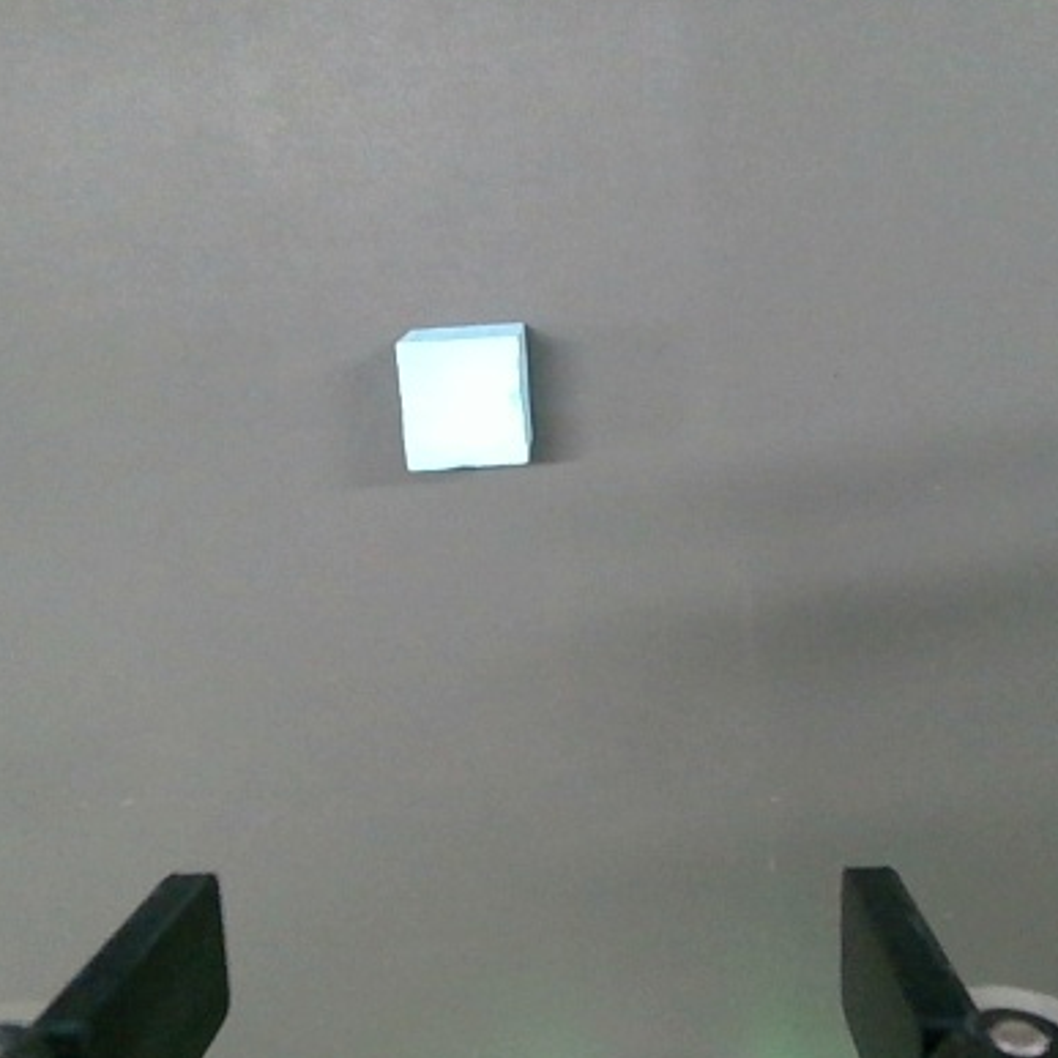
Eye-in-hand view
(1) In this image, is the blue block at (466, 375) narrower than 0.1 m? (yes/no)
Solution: Yes
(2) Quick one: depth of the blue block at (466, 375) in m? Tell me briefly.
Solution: 0.503 m from the camera.
